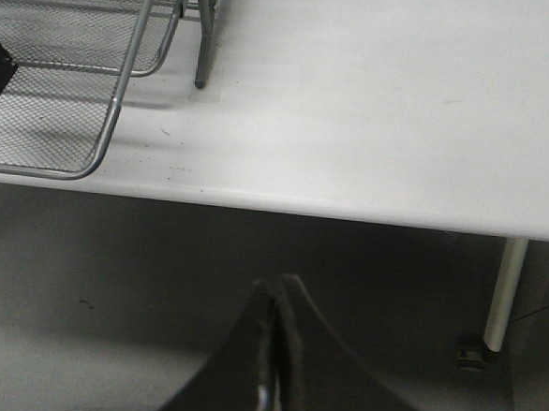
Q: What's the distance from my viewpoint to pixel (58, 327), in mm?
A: 1091 mm
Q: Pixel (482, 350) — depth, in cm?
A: 99.9 cm
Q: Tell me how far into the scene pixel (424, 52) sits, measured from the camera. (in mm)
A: 467 mm
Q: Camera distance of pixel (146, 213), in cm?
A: 114.6 cm
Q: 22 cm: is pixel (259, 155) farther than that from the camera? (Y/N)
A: Y
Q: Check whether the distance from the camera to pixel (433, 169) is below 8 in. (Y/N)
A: N
